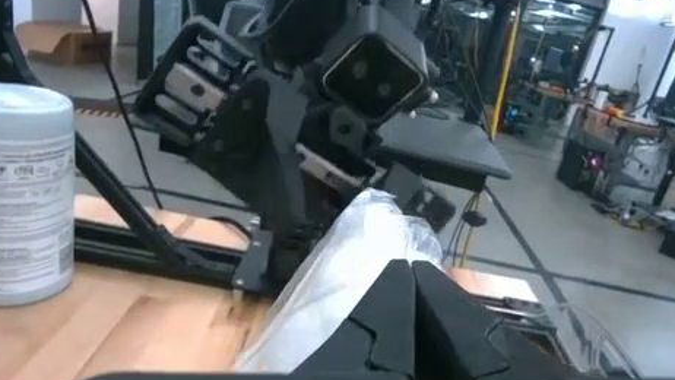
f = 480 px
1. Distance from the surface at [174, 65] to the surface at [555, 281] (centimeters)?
303.4 centimeters
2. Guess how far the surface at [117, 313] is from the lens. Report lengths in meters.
0.537 meters
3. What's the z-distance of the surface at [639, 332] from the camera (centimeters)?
243.8 centimeters
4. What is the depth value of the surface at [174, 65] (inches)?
9.0 inches
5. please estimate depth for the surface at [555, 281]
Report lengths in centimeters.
282.9 centimeters
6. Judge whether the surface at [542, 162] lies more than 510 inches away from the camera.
no
